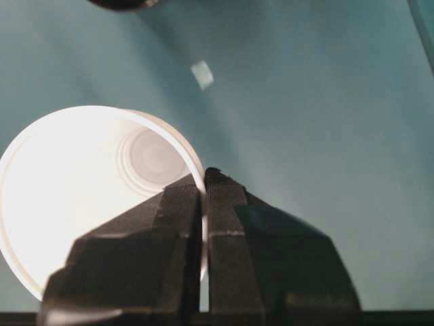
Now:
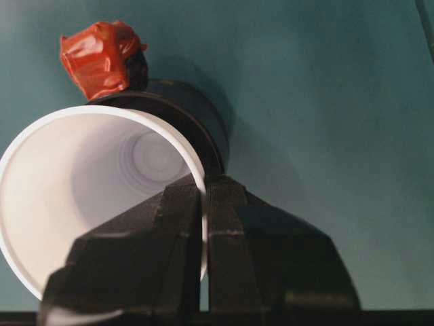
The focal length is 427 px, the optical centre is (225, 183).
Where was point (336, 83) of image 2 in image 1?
out of view
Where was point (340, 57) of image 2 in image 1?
out of view
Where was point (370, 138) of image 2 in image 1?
out of view
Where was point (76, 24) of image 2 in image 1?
out of view
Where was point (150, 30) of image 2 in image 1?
out of view
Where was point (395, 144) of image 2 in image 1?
out of view
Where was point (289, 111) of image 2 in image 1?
out of view
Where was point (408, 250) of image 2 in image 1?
[352, 41]
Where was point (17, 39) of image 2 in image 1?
out of view
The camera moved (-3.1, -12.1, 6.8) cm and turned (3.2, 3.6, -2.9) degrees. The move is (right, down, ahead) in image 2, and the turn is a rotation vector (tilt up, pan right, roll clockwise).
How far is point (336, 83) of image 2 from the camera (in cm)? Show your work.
Match in image 1: out of view, so can't triangulate
Estimated depth ≈ 21.8 cm
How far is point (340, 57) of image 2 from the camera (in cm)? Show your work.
Match in image 1: out of view, so can't triangulate
Estimated depth ≈ 21.4 cm
